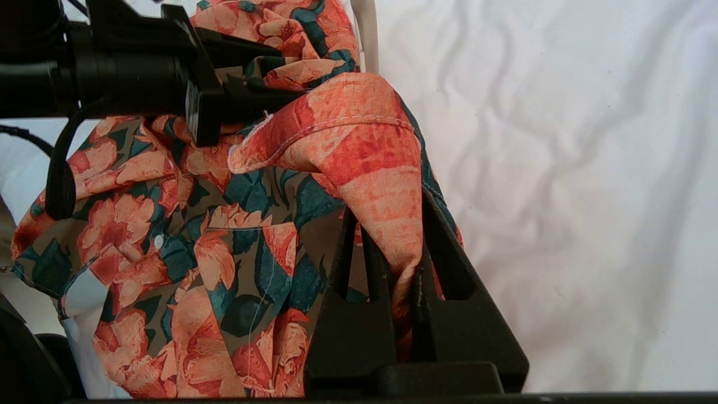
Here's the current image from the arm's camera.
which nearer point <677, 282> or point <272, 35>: Point <677, 282>.
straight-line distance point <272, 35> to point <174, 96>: 135 millimeters.
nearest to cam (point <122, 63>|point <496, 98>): Point <122, 63>.
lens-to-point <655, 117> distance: 230 millimeters.
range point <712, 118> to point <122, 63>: 374 millimeters.
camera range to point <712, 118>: 219 millimeters.
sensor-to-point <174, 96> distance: 253 millimeters.
